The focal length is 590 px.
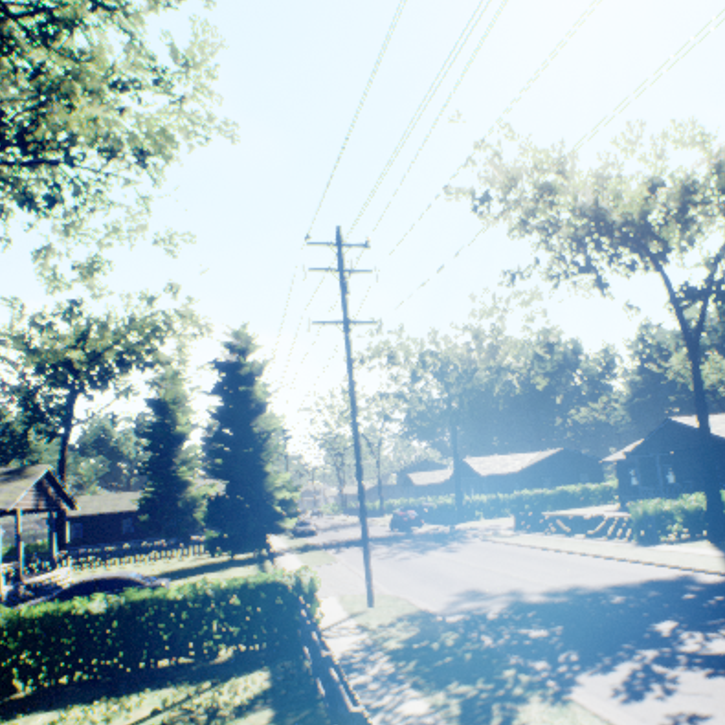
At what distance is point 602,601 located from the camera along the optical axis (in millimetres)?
14382

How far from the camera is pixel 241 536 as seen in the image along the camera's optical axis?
39.1m

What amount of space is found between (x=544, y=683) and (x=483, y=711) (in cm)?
139

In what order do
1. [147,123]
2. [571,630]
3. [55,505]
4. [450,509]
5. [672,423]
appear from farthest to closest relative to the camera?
1. [450,509]
2. [672,423]
3. [55,505]
4. [147,123]
5. [571,630]

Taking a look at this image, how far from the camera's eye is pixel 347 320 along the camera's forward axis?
19.0 metres

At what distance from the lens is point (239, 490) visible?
42300 mm

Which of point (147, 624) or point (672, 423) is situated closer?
point (147, 624)

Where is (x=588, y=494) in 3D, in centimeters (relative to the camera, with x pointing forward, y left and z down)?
(5856, -2408, 1406)

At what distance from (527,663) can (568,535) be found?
22854 mm

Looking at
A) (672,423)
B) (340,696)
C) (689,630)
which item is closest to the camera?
(340,696)

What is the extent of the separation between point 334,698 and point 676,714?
4.82 meters

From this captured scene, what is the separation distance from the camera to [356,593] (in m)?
20.3

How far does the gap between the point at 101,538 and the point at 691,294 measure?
65.9 meters

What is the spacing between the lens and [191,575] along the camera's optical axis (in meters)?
33.6

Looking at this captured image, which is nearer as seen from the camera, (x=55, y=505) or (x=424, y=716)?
(x=424, y=716)

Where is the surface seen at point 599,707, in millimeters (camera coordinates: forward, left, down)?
(7745, -3498, 5126)

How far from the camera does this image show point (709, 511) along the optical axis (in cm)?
2265

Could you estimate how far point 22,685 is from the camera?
13.7 meters

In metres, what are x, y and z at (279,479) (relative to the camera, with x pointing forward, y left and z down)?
(41.65, 5.56, 8.38)

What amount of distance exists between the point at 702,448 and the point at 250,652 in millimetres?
20042

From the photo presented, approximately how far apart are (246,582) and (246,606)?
565 mm

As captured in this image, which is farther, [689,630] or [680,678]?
[689,630]

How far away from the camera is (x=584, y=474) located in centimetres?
6895
